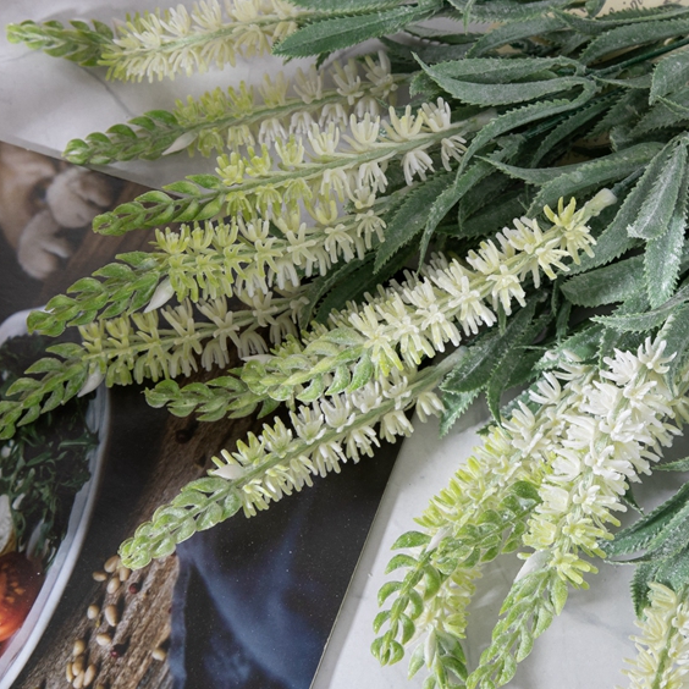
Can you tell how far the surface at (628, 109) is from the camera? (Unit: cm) Maybe 37.3 centimetres.
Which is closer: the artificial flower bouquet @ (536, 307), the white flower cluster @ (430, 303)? The white flower cluster is nearer.
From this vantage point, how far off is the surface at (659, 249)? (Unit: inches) Around 13.4 inches.
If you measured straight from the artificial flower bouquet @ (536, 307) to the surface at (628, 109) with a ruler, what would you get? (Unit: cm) I'd say 6.2 centimetres.
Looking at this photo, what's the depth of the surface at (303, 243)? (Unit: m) 0.342 metres or so.
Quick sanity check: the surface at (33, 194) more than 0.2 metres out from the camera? Yes
